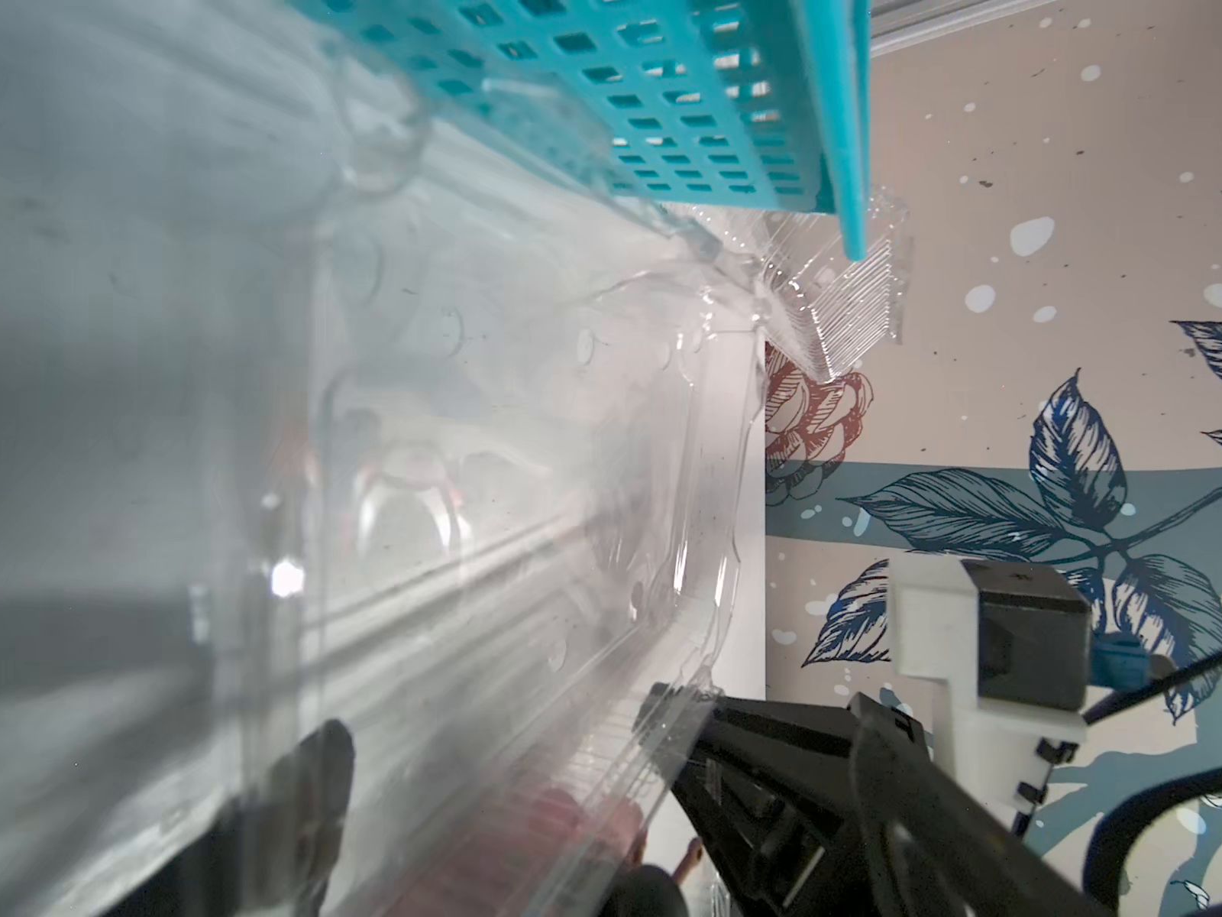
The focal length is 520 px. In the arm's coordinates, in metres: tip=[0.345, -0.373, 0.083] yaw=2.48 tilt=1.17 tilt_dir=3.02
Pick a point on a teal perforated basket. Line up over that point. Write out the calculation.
Teal perforated basket: pixel (670, 100)
Where the gripper would land: (358, 675)
Offset right in the picture ≈ 0.017 m
Offset up in the picture ≈ 0.120 m
Picture right, in the arm's axes = (cos(yaw), sin(yaw)) = (cos(2.48), sin(2.48)) = (-0.789, 0.614)
Picture up, in the arm's axes = (-sin(yaw), cos(yaw)) = (-0.614, -0.789)
Move = offset right × picture right + offset up × picture up = 0.017 × (-0.789, 0.614) + 0.120 × (-0.614, -0.789) = (-0.087, -0.084) m
Target = tip + move = (0.345, -0.373) + (-0.087, -0.084) = (0.258, -0.457) m
Length of the move = √((-0.087)² + (-0.084)²) = 0.121 m
Lined up already (within 0.02 m)? 0.121 ≥ 0.02, so no
